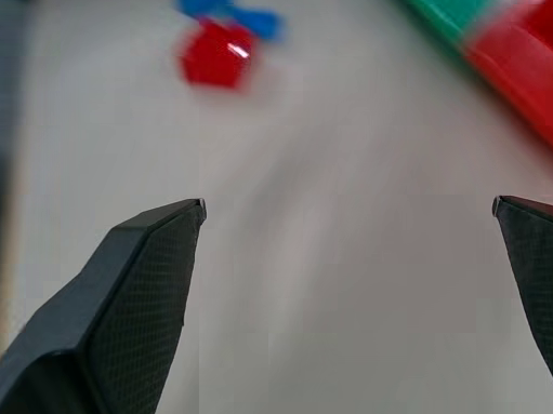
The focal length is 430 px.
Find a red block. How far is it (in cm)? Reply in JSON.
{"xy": [219, 53], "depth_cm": 21.4}
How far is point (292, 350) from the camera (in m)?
0.132
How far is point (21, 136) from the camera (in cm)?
19.4
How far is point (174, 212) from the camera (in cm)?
8.5
